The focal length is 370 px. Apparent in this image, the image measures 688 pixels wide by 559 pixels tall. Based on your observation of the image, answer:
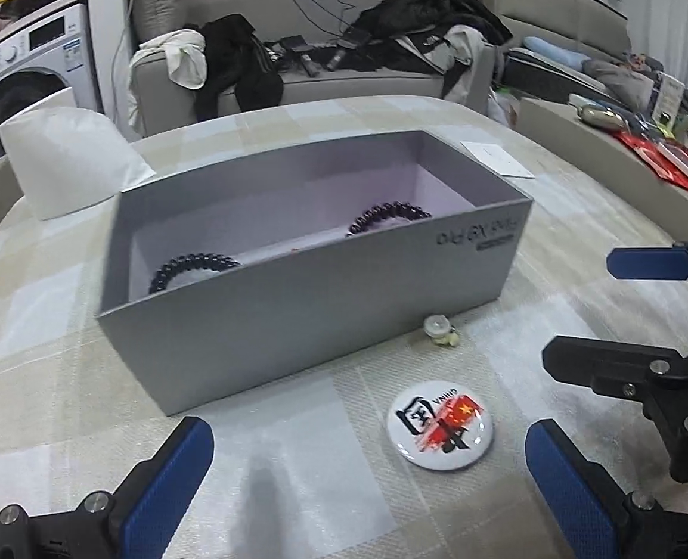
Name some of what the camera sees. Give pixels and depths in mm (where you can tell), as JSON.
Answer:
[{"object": "checked tablecloth", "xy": [39, 391]}, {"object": "small bead charm", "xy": [439, 329], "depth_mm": 162}, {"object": "round badge", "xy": [443, 425], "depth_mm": 129}, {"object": "grey box", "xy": [307, 302], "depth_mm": 134}]

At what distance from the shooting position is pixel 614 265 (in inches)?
6.87

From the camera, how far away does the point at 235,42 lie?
1093mm

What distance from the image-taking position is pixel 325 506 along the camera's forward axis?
0.369 feet

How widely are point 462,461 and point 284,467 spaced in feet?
0.22

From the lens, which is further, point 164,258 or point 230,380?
point 164,258

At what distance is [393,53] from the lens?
1243 millimetres

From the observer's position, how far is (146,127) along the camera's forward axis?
3.194 feet

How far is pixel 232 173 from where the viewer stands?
0.18m

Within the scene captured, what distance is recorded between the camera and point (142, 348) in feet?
0.37

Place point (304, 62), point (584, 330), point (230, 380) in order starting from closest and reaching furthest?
1. point (230, 380)
2. point (584, 330)
3. point (304, 62)

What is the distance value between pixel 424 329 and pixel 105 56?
140.9cm

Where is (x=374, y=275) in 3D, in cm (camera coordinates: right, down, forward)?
(1.2, -0.2, 13.9)

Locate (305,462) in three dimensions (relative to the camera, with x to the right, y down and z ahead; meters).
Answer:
(-0.015, 0.068, 0.125)

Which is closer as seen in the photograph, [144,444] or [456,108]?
[144,444]

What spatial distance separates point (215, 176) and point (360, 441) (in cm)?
14.8

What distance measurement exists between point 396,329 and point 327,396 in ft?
0.15

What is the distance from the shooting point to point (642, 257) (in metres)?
0.16
